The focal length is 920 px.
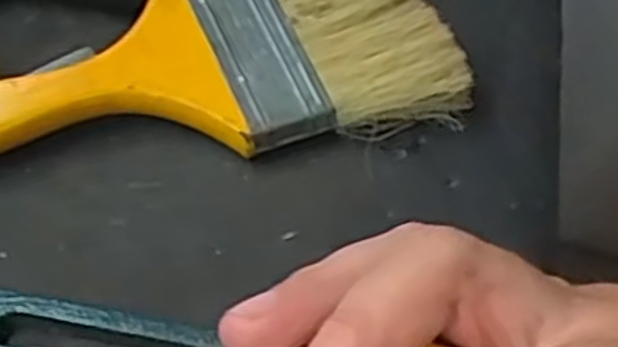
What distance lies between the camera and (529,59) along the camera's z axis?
0.406 meters

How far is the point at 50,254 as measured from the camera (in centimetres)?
32.1

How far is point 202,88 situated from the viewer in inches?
13.64

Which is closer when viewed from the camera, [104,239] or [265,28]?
[104,239]

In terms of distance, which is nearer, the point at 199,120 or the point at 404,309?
the point at 404,309

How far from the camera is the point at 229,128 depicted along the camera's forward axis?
34.4 centimetres

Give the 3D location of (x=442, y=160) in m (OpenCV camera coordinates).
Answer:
(0.052, -0.005, 0.360)

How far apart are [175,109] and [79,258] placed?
0.068 m

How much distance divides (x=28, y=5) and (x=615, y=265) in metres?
1.009

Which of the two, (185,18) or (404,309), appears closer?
(404,309)

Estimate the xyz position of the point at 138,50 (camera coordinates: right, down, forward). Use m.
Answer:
(-0.066, -0.047, 0.353)

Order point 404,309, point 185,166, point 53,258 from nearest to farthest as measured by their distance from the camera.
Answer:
point 404,309, point 53,258, point 185,166

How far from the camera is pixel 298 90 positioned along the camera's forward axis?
351 millimetres

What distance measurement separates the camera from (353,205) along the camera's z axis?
338 mm

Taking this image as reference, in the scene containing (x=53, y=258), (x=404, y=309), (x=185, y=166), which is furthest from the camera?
(x=185, y=166)

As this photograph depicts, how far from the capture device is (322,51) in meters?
0.361

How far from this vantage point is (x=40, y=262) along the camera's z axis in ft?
1.043

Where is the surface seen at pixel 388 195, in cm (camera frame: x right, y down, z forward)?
(2.9, 0.8, 34.2)

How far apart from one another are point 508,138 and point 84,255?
0.170m

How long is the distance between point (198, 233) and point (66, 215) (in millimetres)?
48

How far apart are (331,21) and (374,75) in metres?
0.031

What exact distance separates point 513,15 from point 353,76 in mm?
119

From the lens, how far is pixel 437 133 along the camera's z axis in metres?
0.365
